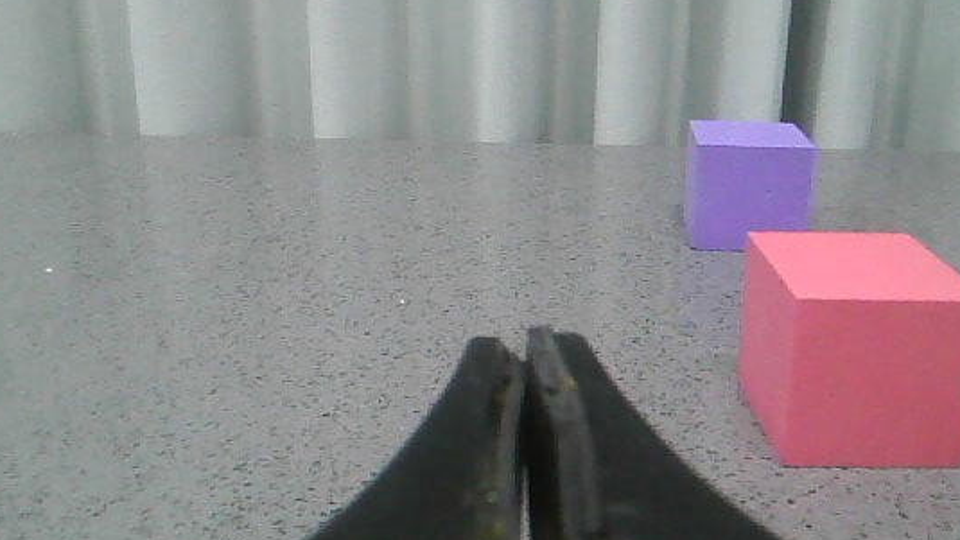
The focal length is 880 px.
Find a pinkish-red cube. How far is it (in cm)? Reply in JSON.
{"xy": [862, 348], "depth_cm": 27.9}
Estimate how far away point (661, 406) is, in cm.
32.7
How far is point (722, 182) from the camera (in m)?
0.471
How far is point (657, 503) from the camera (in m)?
0.076
